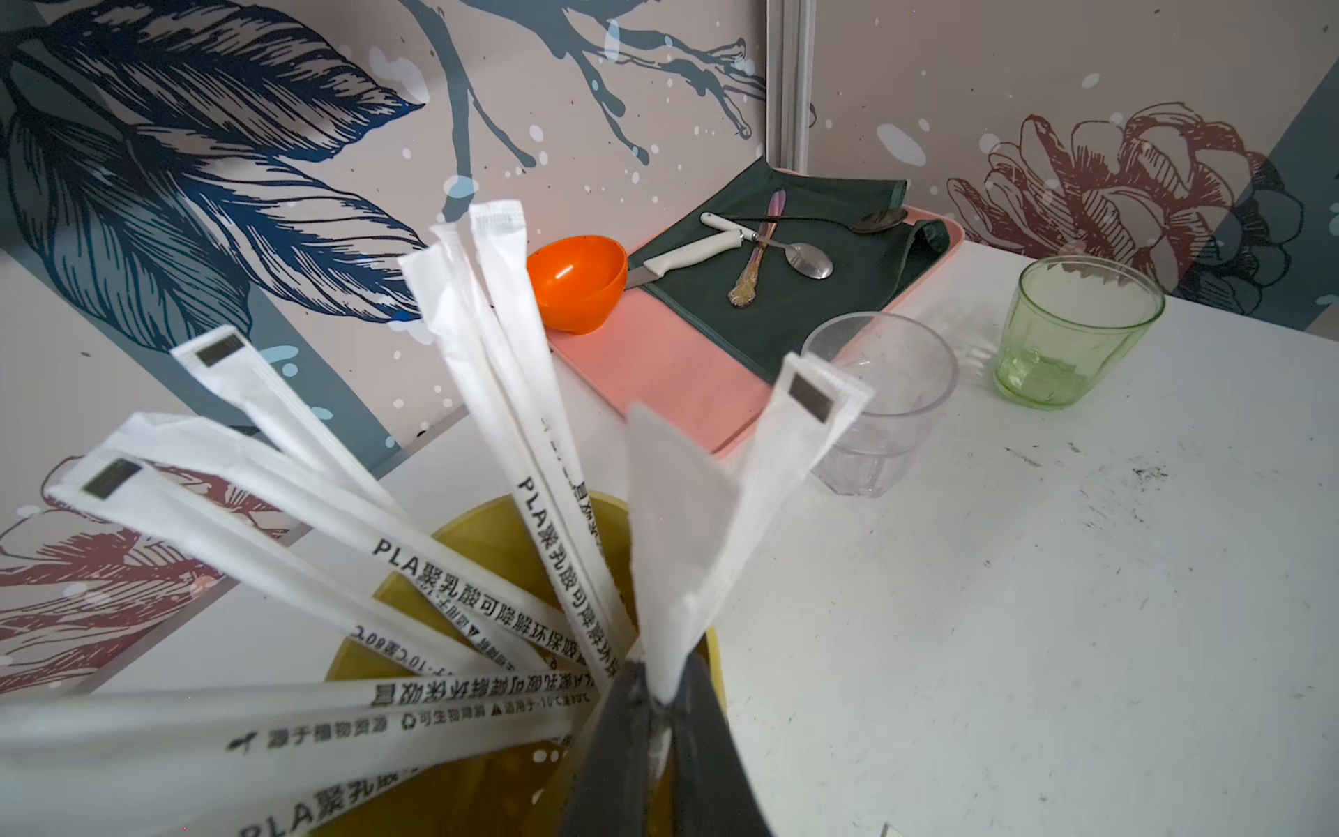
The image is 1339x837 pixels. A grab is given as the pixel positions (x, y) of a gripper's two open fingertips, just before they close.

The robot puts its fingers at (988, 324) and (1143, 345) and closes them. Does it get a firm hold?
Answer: Yes

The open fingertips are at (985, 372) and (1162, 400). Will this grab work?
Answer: No

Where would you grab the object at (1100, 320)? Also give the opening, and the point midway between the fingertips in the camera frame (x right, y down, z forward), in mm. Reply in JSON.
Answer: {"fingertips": [[989, 313], [1146, 363]], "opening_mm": 90, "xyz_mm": [273, -46, 319]}

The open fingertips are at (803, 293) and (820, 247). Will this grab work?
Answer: No

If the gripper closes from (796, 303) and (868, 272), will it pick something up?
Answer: No

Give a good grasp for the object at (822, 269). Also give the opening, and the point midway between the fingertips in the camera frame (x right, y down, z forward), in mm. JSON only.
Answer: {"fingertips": [[775, 280], [845, 252]], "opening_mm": 81, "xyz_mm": [152, -137, 481]}

